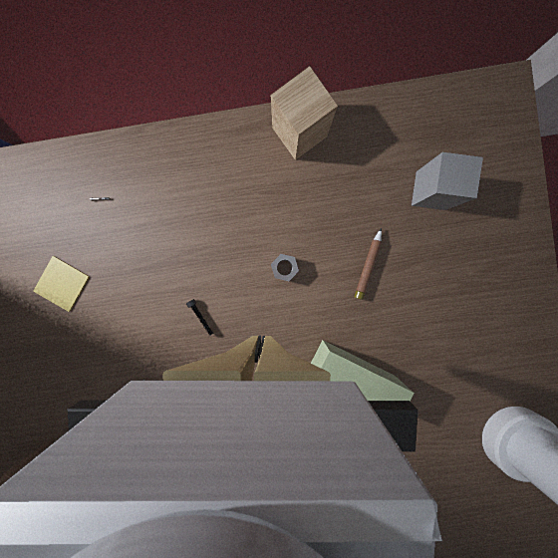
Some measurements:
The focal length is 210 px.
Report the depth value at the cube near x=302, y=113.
It's 23.2 cm away.

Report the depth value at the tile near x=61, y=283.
It's 28.9 cm away.

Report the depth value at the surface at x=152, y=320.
It's 29.2 cm away.

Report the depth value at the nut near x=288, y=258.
It's 27.2 cm away.

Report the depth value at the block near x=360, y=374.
It's 24.9 cm away.

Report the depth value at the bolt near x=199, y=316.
It's 28.3 cm away.

